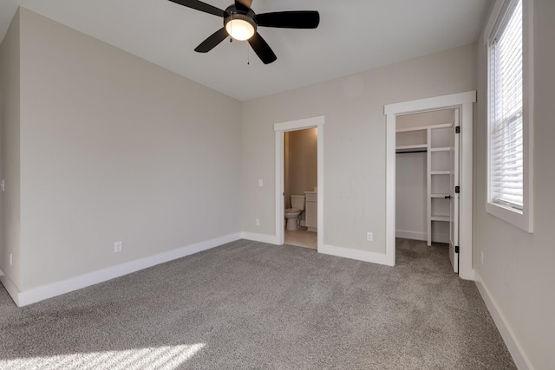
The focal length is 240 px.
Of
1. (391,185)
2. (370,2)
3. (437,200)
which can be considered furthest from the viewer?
(437,200)

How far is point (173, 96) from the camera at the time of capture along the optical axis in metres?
3.31

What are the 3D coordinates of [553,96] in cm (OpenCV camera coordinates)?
(127, -41, 109)

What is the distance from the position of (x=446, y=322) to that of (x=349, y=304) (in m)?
0.72

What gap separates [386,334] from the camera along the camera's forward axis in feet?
5.54

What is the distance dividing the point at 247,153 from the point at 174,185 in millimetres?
1511

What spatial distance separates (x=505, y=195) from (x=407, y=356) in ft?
4.60

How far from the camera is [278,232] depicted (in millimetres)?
4051

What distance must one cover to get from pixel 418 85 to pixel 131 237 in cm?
394

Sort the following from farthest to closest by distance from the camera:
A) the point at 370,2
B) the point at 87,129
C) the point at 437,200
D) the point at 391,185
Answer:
the point at 437,200, the point at 391,185, the point at 87,129, the point at 370,2

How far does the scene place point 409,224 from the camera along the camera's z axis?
4.37m

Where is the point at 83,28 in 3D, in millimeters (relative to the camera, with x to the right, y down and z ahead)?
(-1928, -1561, 2363)

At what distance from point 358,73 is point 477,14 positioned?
133 centimetres

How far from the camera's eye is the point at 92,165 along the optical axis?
2518 mm

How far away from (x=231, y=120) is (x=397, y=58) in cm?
269

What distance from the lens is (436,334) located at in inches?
66.6

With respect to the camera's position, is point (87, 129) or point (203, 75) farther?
point (203, 75)

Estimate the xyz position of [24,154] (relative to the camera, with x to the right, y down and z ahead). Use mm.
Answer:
(-2234, -268, 2100)

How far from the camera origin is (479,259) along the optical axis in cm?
242

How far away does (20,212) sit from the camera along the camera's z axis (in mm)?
2102

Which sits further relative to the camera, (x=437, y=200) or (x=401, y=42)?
(x=437, y=200)

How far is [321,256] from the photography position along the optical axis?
3.42m

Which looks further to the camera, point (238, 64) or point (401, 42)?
point (238, 64)
